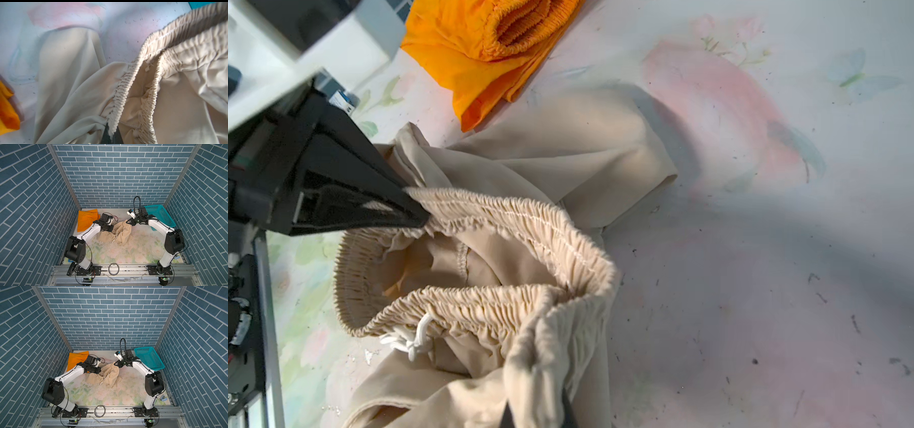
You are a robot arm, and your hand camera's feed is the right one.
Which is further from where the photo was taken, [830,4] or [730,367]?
[830,4]

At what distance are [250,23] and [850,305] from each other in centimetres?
32.7

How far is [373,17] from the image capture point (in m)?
0.109

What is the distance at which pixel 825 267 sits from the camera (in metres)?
0.244

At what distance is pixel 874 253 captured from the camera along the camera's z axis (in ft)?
0.784

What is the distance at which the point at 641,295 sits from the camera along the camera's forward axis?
27.2 centimetres

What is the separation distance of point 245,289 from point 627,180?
0.521 metres

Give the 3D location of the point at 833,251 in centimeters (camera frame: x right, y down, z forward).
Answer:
(16.9, 2.2, 24.5)

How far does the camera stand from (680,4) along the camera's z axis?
0.358 meters

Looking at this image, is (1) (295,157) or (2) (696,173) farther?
(2) (696,173)

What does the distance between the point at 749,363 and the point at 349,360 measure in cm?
36.2

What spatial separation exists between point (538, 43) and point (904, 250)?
0.353m

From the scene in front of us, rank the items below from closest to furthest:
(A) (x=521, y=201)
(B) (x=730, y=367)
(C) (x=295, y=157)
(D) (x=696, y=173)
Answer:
(C) (x=295, y=157), (A) (x=521, y=201), (B) (x=730, y=367), (D) (x=696, y=173)

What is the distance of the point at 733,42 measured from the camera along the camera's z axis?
0.323m

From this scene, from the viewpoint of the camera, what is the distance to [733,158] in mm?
287

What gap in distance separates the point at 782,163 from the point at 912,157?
71mm

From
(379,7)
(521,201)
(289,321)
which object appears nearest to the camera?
(379,7)

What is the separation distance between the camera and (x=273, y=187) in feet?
0.406

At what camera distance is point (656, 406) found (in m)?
0.244

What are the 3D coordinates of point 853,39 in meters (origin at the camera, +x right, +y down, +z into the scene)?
(0.217, -0.128, 0.291)

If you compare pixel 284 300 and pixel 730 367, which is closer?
pixel 730 367

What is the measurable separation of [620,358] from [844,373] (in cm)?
13.0

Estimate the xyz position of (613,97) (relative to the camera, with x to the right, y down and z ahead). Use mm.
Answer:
(37, -100, 315)
